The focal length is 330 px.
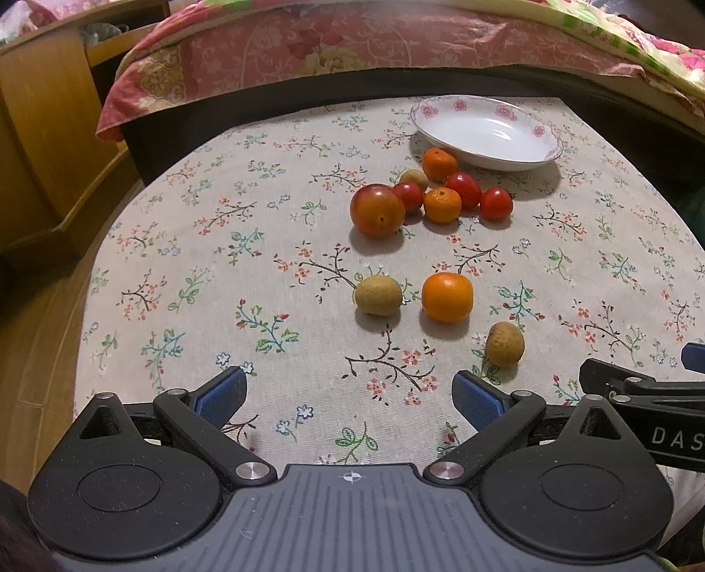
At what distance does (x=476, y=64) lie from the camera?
1.278ft

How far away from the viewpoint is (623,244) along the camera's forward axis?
9.54 inches

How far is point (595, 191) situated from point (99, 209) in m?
1.10

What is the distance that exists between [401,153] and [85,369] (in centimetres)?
38.5

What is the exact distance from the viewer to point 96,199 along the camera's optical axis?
0.70 metres

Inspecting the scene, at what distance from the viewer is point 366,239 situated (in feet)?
0.86

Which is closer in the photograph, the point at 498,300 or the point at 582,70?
the point at 498,300

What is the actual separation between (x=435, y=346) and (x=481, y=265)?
0.08m

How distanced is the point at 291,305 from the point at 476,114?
1.178ft

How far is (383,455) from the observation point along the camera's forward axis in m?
0.16

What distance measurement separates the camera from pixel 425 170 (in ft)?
0.98

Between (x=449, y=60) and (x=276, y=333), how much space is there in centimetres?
46.4

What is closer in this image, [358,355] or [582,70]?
[358,355]

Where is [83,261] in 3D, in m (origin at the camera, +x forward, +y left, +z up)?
(0.688, 0.753, 0.100)

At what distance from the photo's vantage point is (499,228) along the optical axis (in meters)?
0.26

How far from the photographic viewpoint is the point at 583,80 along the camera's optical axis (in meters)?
0.40

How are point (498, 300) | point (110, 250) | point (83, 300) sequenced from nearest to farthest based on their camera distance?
point (498, 300) → point (110, 250) → point (83, 300)

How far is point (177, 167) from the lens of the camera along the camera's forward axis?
380 millimetres

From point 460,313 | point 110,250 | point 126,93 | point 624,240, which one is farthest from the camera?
point 126,93

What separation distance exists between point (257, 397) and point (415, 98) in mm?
460

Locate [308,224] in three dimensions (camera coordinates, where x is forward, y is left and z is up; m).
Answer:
(0.277, 0.038, 0.062)

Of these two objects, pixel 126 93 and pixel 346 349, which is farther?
pixel 126 93

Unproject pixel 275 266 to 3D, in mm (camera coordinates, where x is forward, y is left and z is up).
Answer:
(249, 59, 24)
